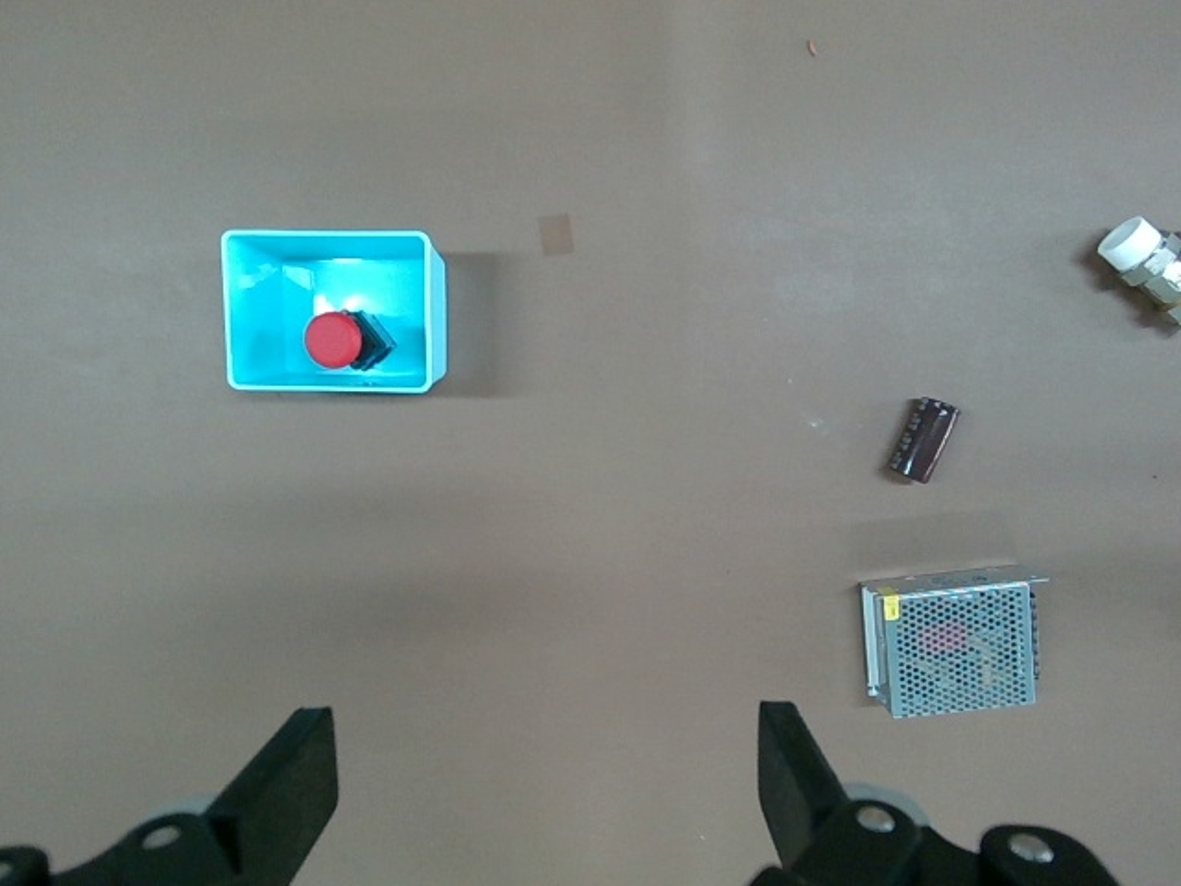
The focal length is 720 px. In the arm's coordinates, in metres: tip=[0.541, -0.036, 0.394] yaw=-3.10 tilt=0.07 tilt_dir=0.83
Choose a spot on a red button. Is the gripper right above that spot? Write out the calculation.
Red button: at (334, 333)
Going straight down, the gripper lands at: (607, 460)
Error right in the picture: about -0.179 m
Error up in the picture: about 0.102 m
Picture right, in the arm's axes = (cos(yaw), sin(yaw)) = (cos(-3.10), sin(-3.10)) = (-0.999, -0.042)
Picture up, in the arm's axes = (-sin(yaw), cos(yaw)) = (0.042, -0.999)
Move = error right * picture right + error up * picture up = -0.179 * (-0.999, -0.042) + 0.102 * (0.042, -0.999) = (0.183, -0.094) m
Target = tip + move = (0.541, -0.036) + (0.183, -0.094) = (0.724, -0.130) m
Length of the move = sqrt(0.183^2 + (-0.094)^2) = 0.206 m
Lined up (within 0.02 m)? 0.206 >= 0.02, so no
